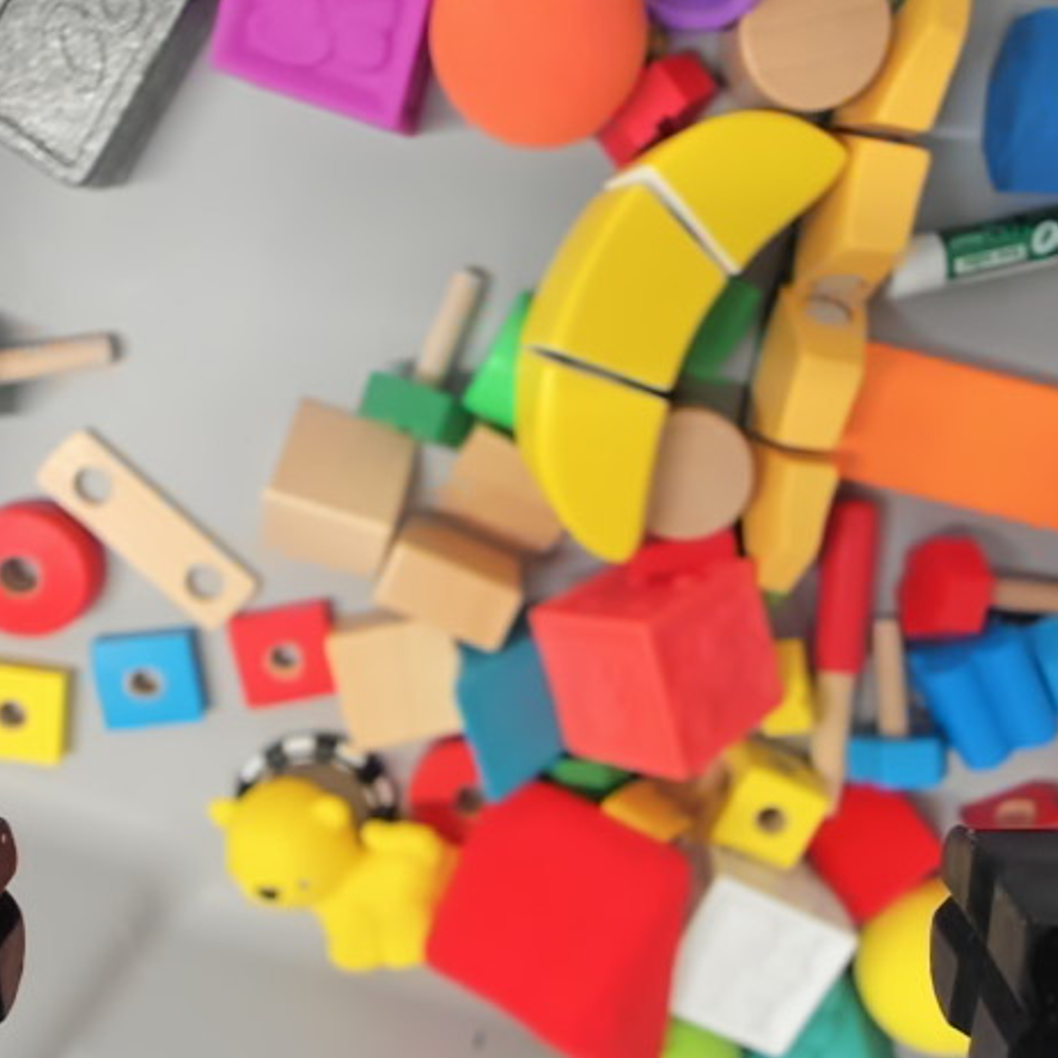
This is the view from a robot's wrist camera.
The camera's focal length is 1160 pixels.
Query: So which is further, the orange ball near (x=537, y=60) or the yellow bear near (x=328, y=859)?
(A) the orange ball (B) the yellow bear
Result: B
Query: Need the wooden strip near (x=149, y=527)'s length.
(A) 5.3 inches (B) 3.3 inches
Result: B
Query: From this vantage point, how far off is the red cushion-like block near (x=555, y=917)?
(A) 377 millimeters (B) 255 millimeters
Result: A
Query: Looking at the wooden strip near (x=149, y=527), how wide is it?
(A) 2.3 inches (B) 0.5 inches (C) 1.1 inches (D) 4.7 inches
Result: C
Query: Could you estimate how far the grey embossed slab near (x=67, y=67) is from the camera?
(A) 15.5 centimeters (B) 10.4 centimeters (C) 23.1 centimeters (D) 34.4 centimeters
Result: D
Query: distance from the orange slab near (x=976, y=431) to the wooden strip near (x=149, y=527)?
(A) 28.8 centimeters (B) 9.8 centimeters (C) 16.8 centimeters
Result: A
